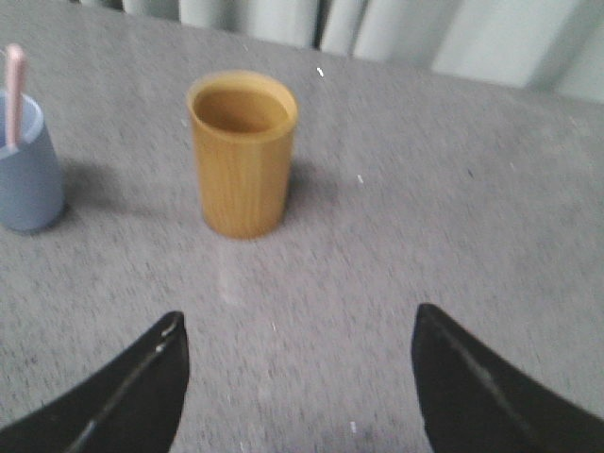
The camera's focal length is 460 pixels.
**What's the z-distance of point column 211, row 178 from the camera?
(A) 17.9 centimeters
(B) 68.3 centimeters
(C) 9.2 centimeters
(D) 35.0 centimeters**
(D) 35.0 centimeters

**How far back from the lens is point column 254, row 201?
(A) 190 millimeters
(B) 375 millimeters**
(B) 375 millimeters

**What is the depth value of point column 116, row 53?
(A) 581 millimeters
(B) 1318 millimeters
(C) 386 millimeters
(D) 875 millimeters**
(A) 581 millimeters

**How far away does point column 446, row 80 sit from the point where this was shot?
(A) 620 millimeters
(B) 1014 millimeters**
(A) 620 millimeters

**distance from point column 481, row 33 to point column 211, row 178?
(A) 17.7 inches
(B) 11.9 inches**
(A) 17.7 inches

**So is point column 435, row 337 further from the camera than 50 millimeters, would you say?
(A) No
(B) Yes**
(B) Yes

